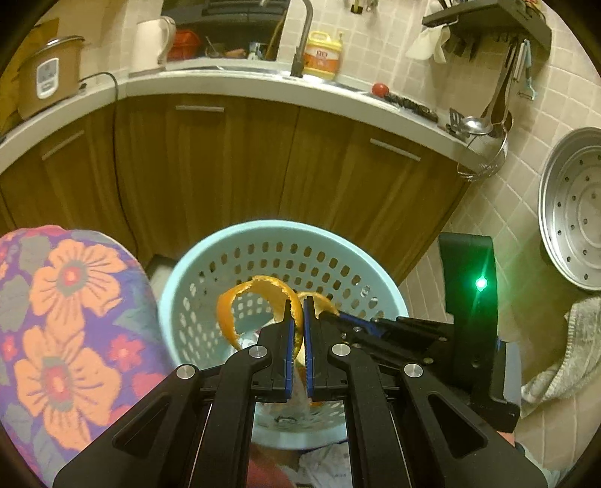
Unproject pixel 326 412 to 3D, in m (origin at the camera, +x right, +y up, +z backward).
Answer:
(0.031, -0.197, -0.225)

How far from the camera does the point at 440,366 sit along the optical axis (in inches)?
4.12

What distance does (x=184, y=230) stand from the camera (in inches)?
30.32

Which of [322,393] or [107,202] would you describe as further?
[107,202]

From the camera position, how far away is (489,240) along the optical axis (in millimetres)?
78

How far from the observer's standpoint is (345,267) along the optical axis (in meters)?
0.323

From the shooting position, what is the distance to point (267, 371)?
73 millimetres

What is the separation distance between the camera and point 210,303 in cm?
29.9

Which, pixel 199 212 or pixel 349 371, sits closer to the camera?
pixel 349 371

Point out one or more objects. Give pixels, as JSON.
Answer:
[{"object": "flowered purple cushion", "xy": [63, 320]}]

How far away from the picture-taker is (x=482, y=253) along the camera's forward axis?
8.0 centimetres

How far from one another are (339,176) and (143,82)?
0.614 m

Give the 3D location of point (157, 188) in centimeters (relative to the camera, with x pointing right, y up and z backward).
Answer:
(-47.7, 20.1, -64.7)

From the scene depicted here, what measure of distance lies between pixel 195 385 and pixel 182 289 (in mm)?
183

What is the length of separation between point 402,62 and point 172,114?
3.112ft

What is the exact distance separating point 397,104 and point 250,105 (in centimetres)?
55.2

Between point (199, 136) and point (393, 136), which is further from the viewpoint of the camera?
point (199, 136)

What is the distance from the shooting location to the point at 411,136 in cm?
45.5
